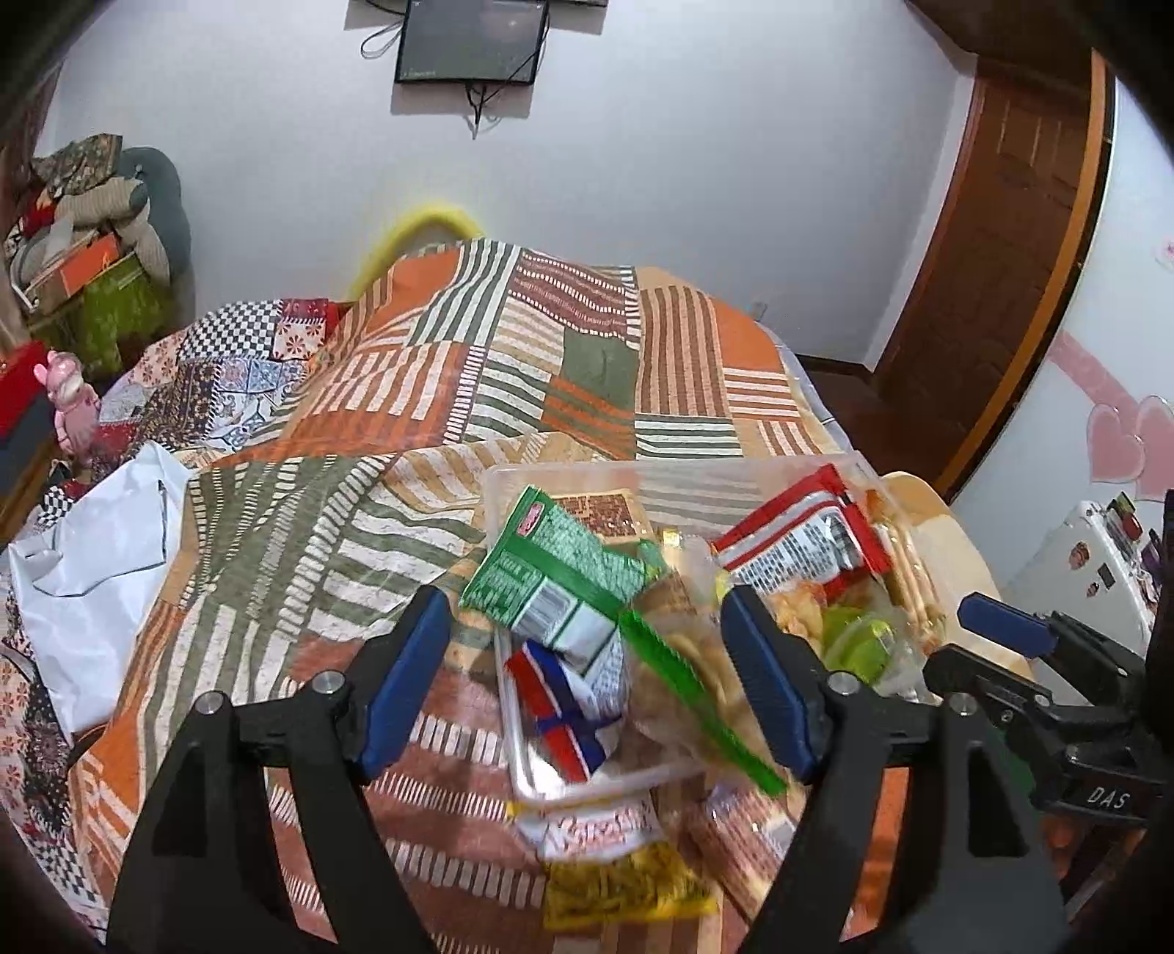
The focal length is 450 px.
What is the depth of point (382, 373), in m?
0.430
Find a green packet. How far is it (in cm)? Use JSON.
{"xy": [548, 581], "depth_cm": 15.9}
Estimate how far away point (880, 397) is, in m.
1.960
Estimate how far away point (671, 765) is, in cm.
13.2
